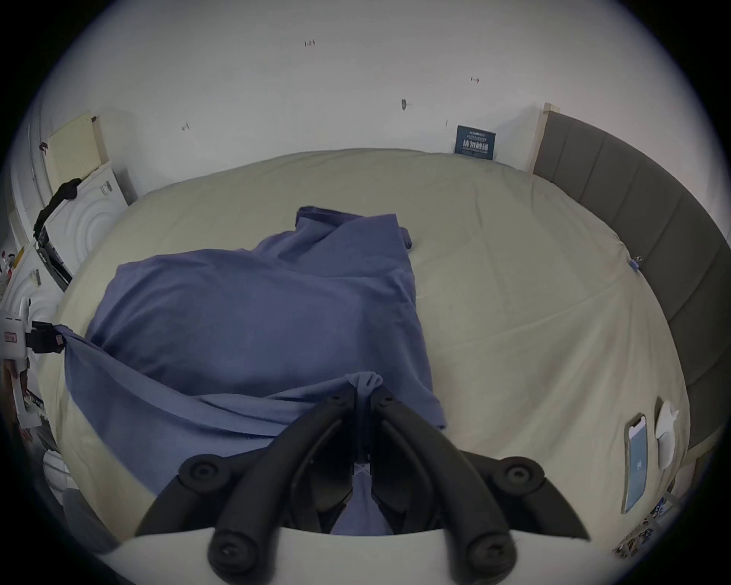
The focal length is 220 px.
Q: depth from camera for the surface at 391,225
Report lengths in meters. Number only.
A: 0.256
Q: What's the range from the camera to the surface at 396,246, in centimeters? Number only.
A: 24.0
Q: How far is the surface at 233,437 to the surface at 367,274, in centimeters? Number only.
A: 19.3
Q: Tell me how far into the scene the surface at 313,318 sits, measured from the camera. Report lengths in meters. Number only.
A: 0.196
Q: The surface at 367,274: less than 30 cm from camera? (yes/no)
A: yes
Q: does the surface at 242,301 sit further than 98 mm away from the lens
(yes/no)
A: yes
